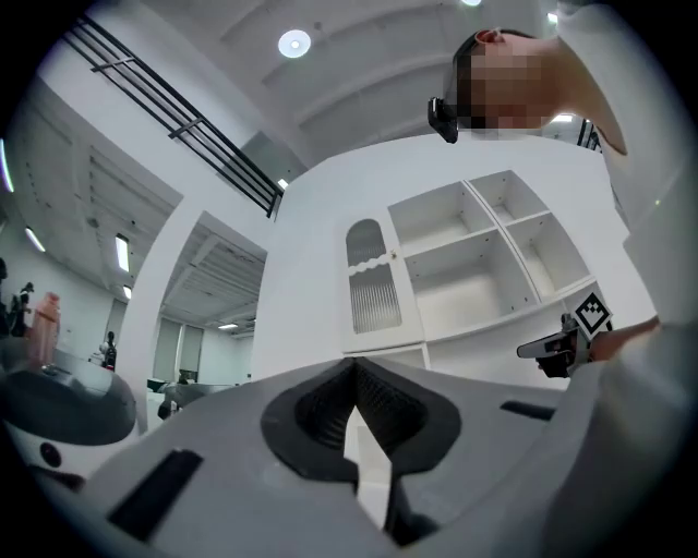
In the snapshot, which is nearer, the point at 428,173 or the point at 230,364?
the point at 428,173

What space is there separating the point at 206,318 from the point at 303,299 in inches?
218.33

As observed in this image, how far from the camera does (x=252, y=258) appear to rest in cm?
179.8

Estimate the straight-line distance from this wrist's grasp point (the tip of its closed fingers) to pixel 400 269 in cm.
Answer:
53.5

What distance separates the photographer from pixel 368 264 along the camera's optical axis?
2.259 ft

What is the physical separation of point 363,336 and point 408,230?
0.666 metres

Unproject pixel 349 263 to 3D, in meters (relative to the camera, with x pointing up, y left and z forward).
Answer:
(0.064, 0.002, 0.736)

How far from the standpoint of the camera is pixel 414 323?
0.500m

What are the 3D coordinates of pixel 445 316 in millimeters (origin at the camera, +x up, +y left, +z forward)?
(-181, -438, 684)

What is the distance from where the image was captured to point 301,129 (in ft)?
11.027

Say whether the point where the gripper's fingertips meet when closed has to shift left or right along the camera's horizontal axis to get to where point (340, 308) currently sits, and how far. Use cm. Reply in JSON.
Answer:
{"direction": "left", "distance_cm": 4.6}

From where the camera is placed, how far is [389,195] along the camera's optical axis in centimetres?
115.6

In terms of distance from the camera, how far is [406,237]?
92.9 centimetres

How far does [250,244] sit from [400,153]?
1.797 metres

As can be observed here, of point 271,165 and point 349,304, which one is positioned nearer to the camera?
point 349,304

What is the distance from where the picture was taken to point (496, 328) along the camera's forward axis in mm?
561

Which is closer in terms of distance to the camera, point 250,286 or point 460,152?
point 460,152

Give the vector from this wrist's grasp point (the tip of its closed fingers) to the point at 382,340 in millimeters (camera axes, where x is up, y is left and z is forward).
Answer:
(-161, -101, 420)

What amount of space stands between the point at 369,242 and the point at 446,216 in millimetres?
511

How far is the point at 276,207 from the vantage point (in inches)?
90.32

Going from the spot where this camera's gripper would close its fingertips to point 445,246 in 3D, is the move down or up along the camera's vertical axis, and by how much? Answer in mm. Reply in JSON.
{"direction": "up", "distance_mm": 171}

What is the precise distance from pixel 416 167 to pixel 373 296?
1.219 meters

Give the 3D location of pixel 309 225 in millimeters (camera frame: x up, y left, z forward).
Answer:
(498, 388, 1498)

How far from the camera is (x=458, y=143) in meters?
1.071

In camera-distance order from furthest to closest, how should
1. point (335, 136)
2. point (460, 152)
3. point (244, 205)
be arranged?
point (335, 136) > point (244, 205) > point (460, 152)

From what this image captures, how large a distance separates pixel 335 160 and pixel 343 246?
71.01 inches

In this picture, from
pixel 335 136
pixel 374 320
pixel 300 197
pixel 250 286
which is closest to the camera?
pixel 374 320
